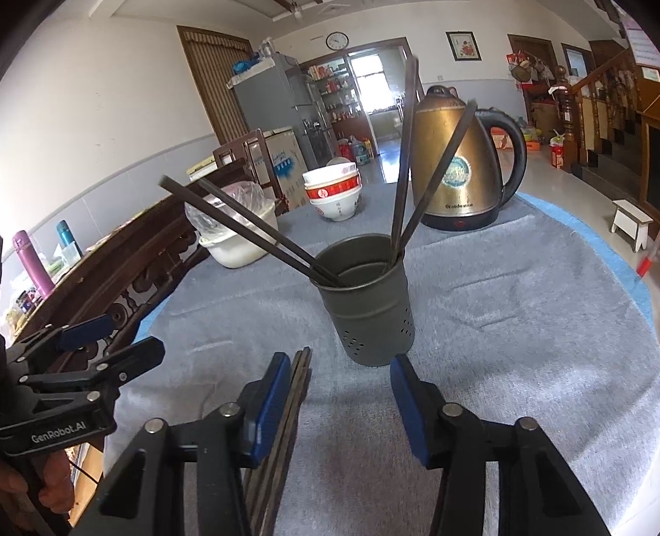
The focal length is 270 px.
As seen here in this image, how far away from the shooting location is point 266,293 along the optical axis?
0.42 metres

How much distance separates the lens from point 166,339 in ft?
1.32

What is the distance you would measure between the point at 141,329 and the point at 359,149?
13.294ft

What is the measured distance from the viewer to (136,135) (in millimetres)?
1371

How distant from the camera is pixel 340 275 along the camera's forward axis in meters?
0.25

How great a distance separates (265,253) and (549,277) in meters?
0.51

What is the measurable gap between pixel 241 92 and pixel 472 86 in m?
3.54

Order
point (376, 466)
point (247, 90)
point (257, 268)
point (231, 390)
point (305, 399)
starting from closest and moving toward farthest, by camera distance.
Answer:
point (376, 466)
point (305, 399)
point (231, 390)
point (257, 268)
point (247, 90)

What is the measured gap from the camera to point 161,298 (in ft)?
1.84

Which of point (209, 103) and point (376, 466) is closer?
point (376, 466)

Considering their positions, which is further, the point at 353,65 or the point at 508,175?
the point at 353,65

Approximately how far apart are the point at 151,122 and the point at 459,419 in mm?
2344

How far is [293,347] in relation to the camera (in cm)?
29.7

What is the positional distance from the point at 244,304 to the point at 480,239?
38.5 centimetres

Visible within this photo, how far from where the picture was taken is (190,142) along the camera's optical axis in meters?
1.91

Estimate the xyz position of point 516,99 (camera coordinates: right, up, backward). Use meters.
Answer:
(3.088, 2.970, -2.990)

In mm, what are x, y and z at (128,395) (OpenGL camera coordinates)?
(-328, -195, -297)

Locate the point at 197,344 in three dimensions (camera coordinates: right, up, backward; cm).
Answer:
(-20.4, -11.3, -36.0)

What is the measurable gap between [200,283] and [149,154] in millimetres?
1665

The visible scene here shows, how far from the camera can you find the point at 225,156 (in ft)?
5.14

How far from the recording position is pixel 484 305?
255 millimetres

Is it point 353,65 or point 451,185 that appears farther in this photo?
point 353,65

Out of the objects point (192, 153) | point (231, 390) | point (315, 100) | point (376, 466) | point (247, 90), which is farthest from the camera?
point (315, 100)
